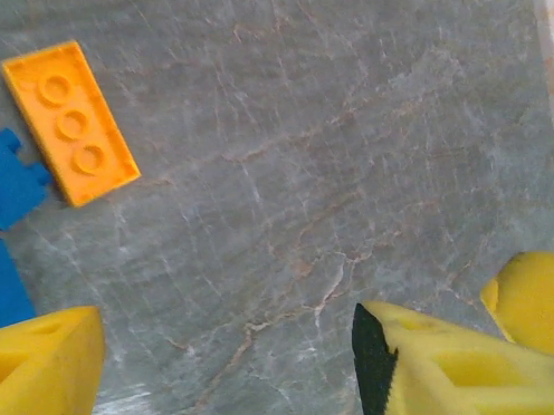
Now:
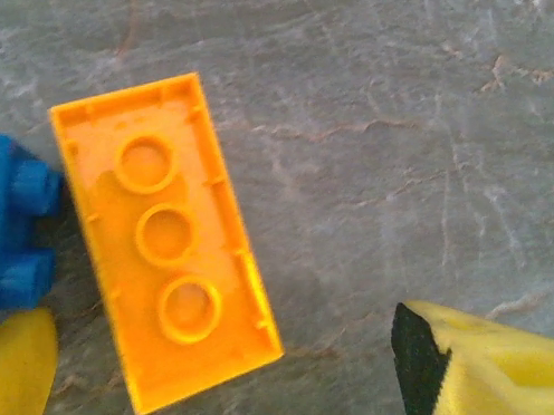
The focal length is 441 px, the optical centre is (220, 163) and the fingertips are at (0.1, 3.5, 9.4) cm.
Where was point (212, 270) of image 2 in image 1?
[100, 139]
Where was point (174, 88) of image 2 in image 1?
[66, 49]
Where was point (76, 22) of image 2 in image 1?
out of view
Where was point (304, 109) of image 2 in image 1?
[135, 58]
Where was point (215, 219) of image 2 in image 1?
[97, 115]
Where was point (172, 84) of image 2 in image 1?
[65, 47]
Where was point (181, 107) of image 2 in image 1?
[71, 59]
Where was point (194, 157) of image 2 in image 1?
[81, 85]
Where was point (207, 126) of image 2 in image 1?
[86, 68]
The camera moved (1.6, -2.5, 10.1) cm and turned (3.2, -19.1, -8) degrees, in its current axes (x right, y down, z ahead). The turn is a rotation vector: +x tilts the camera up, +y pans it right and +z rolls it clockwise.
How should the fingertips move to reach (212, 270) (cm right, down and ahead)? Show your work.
Same point in image 1: (100, 139)
Lens distortion: small
Without the rotation = (100, 139) rotated by (-3.2, 19.1, 8) degrees = (252, 158)
Shift in y = 158 − 270 = -112 px
Pixels from centre = 158 − 163 = -5 px
Depth = (focal length × move down − pixels from centre × move ahead) / shift = (441 × (-2.5) − (-5) × 10.1) / (-112) = (-1102.5 − (-50.5)) / (-112) = -1052 / (-112) = 9.4 cm
Right of the camera = (x − centre x) × depth / focal length = (212 − 220) × 9.4 / 441 = -0.2 cm
Down from the camera = (y − centre y) × depth / focal length = (270 − 163) × 9.4 / 441 = 2.3 cm
Offset = (right, down, depth) − fingertips = (-0.2, 2.3, 9.4) − (0.1, 3.5, 9.4) = (-0.3, -1.2, 0.0) cm
Is that point where the fingertips would close? maybe
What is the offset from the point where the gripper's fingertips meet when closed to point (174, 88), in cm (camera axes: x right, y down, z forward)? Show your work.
Same point in image 1: (66, 49)
Lens distortion: small
Without the rotation = (66, 49) rotated by (-3.2, 19.1, 8) degrees = (234, 71)
Shift in x = 234 − 174 = 60 px
Pixels from centre = 234 − 220 = 14 px
Depth = (focal length × move right − pixels from centre × move ahead) / shift = (441 × 1.6 − 14 × 10.1) / 60 = (705.6 − 141.4) / 60 = 564.2 / 60 = 9.4 cm
Right of the camera = (x − centre x) × depth / focal length = (174 − 220) × 9.4 / 441 = -1.0 cm
Down from the camera = (y − centre y) × depth / focal length = (88 − 163) × 9.4 / 441 = -1.6 cm
Offset = (right, down, depth) − fingertips = (-1.0, -1.6, 9.4) − (0.1, 3.5, 9.4) = (-1.1, -5.1, 0.0) cm
Is that point where the fingertips would close? no
